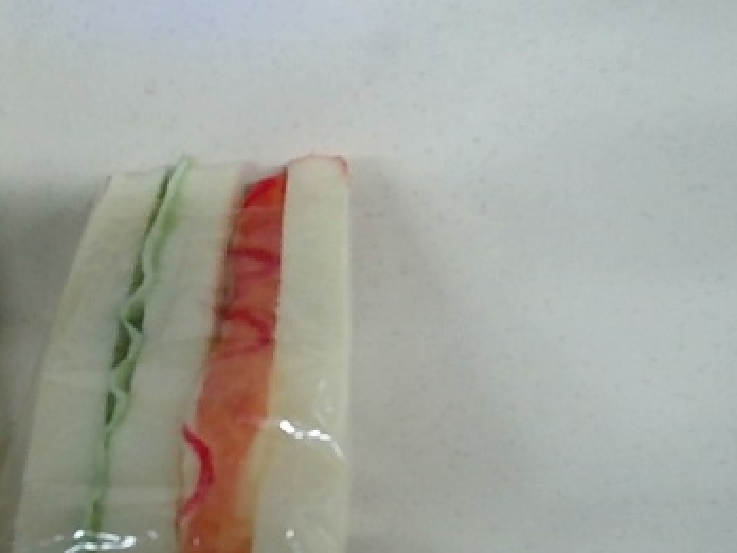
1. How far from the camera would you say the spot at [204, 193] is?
The distance between the camera and the spot at [204, 193] comes out to 0.153 metres.
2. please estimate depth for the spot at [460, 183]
The spot at [460, 183] lies at roughly 0.169 metres from the camera.
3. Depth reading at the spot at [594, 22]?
From the lens, the spot at [594, 22] is about 0.164 metres away.
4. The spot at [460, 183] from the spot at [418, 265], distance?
The actual distance between the spot at [460, 183] and the spot at [418, 265] is close to 0.018 metres.
